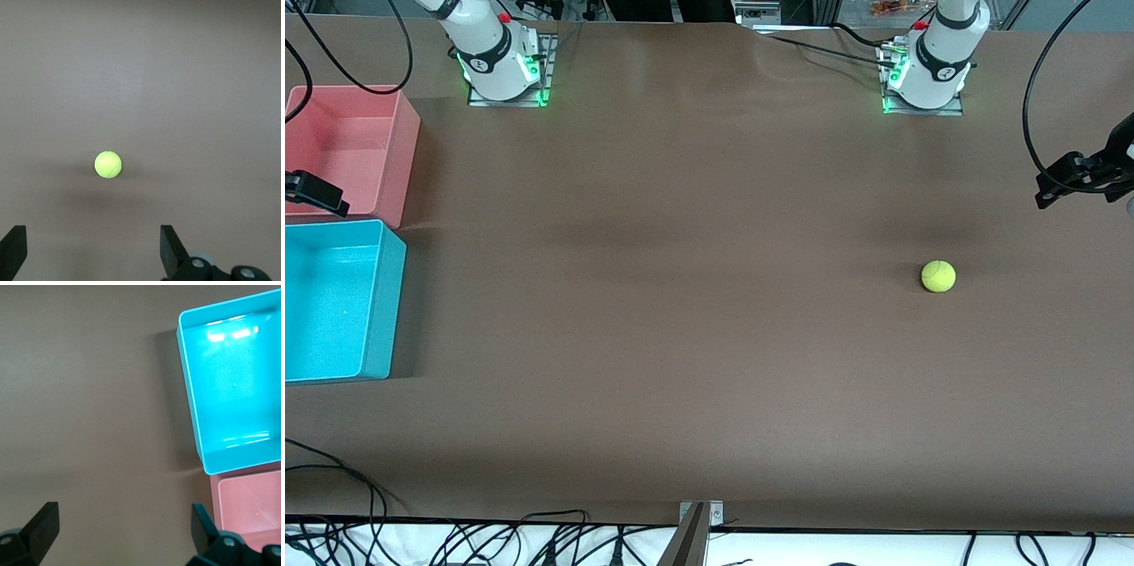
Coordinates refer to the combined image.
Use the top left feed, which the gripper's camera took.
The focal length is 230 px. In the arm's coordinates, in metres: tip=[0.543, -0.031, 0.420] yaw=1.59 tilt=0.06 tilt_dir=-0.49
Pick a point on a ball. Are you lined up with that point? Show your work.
Ball: pixel (107, 164)
Where the gripper would land: (109, 143)
Offset right in the picture ~ -0.003 m
Offset up in the picture ~ -0.042 m
Picture right, in the arm's axes = (cos(yaw), sin(yaw)) = (cos(1.59), sin(1.59)) = (-0.019, 1.000)
Picture up, in the arm's axes = (-sin(yaw), cos(yaw)) = (-1.000, -0.019)
Move = offset right * picture right + offset up * picture up = -0.003 * (-0.019, 1.000) + (-0.042) * (-1.000, -0.019) = (0.042, -0.002) m
New position = tip + move = (0.543, -0.031) + (0.042, -0.002) = (0.585, -0.033) m
Length of the move = sqrt(0.042**2 + (-0.002)**2) = 0.042 m
Lined up (within 0.02 m)? 0.042 >= 0.02, so no
